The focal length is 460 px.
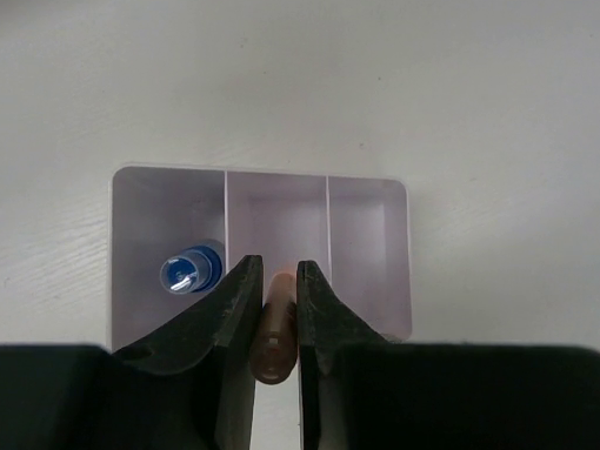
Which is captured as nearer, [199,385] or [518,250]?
[199,385]

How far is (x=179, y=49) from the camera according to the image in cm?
33.9

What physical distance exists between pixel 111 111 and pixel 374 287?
23.3 centimetres

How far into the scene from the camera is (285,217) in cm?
33.1

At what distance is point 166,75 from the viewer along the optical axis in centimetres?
33.8

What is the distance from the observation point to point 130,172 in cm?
20.2

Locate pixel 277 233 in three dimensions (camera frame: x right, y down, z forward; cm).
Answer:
(-1.6, 0.6, 33.0)

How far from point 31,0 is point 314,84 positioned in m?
0.23

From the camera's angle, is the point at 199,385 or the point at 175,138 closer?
the point at 199,385

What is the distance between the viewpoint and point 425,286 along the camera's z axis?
33.0cm

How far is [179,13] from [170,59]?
0.04m

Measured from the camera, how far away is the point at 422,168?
0.33 metres

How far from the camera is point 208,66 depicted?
0.34 metres

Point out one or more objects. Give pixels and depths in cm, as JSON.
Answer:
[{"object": "orange stick", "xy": [273, 343], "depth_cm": 11.2}, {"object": "box", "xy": [371, 187], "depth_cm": 27.2}, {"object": "blue label", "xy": [192, 270], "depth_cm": 20.2}]

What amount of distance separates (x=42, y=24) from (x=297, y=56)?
0.20 m

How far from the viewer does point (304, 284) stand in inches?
4.55

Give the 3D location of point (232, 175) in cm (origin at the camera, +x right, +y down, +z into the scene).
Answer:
(-3.3, -2.4, 22.2)
